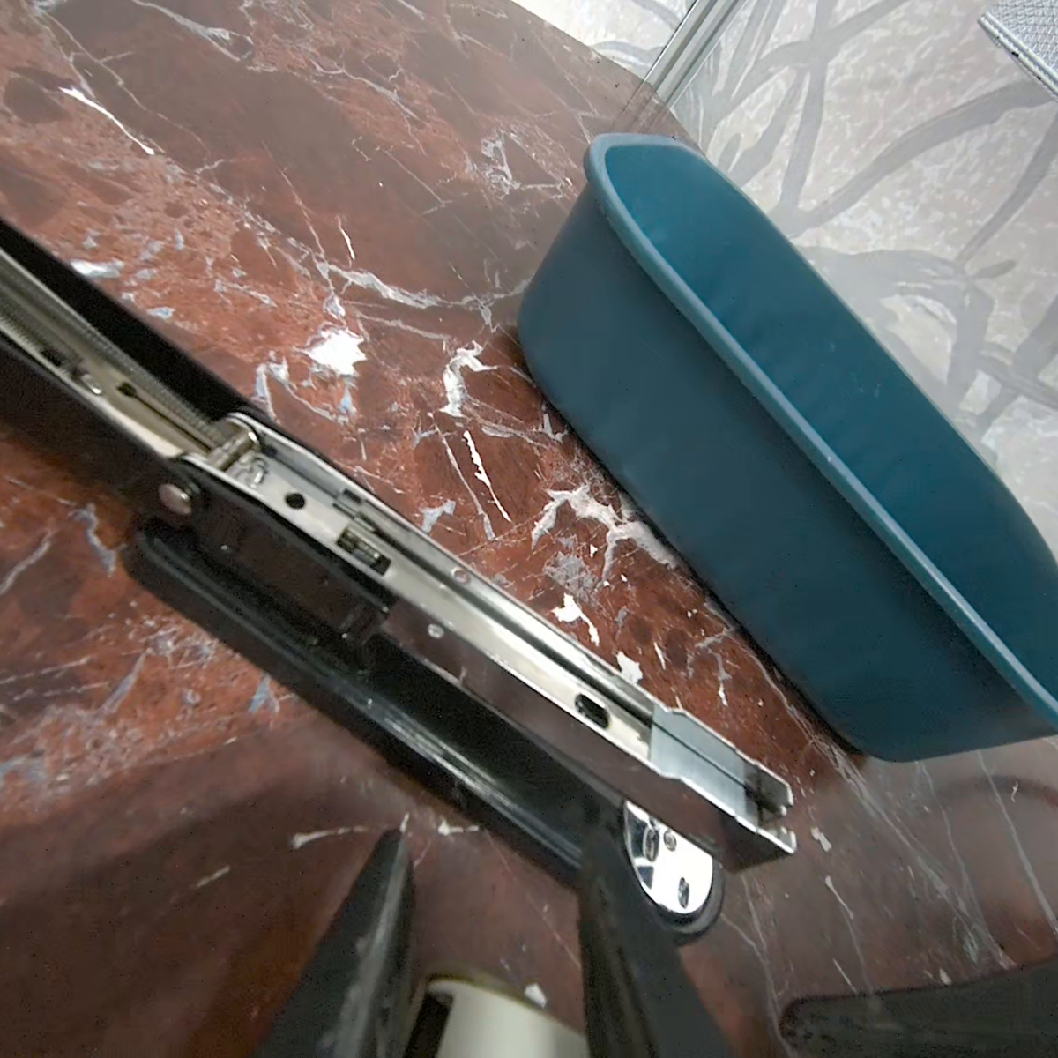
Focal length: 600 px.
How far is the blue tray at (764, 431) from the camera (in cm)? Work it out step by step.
True size: about 20.4 cm
Opposite edges: (569, 214), (1035, 737)
Size in the image = sqrt((1035 - 569)^2 + (737 - 214)^2) = 700 px
Depth = focal length * true size / size in the image = 600 * 20.4 / 700 = 17.5 cm
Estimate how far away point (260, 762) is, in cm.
11.2
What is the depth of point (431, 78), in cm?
32.4
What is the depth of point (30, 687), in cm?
9.9
